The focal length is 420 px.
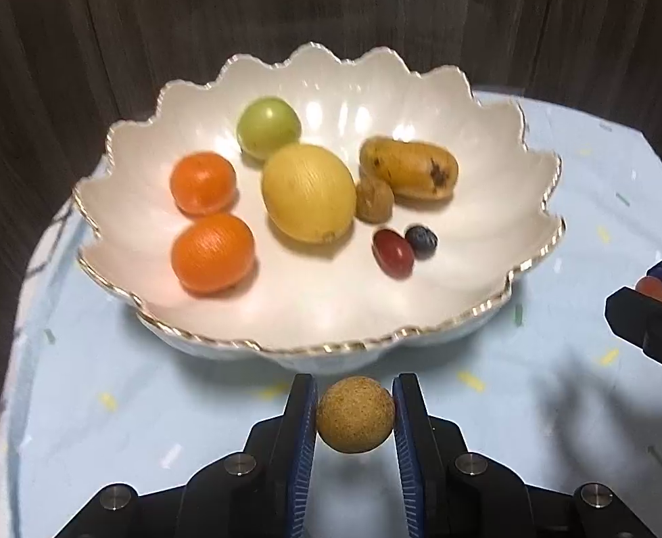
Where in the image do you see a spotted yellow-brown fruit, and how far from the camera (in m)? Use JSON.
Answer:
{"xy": [408, 168], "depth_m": 0.252}

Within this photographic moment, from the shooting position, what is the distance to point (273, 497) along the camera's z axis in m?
0.069

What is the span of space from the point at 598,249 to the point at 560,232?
0.119 meters

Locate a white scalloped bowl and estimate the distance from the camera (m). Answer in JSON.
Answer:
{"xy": [502, 200], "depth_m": 0.245}

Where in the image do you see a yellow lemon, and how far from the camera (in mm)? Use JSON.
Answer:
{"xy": [307, 202], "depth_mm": 224}

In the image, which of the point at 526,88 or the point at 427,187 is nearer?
the point at 427,187

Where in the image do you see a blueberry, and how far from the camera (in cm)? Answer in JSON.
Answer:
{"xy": [422, 241], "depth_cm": 23.9}

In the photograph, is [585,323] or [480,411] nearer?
[480,411]

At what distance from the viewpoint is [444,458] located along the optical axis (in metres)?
0.079

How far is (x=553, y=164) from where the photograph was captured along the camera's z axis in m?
0.211

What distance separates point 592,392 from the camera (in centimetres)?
18.9

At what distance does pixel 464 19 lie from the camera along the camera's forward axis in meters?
0.445

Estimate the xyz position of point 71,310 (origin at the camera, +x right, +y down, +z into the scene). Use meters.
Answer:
(-0.167, 0.025, 0.228)

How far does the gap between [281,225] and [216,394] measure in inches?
3.92

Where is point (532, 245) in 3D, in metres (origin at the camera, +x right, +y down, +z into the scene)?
(0.099, -0.012, 0.187)

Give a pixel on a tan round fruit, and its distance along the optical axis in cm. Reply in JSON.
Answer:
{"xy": [356, 415], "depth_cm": 10.6}

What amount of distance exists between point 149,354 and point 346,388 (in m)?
0.145

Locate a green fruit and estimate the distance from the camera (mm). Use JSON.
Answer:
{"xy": [266, 127], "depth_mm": 282}

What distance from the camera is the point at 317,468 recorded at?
6.87 inches

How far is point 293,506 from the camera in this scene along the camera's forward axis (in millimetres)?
69

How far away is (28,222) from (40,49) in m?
0.344

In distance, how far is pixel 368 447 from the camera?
0.355 ft

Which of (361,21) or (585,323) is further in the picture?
(361,21)
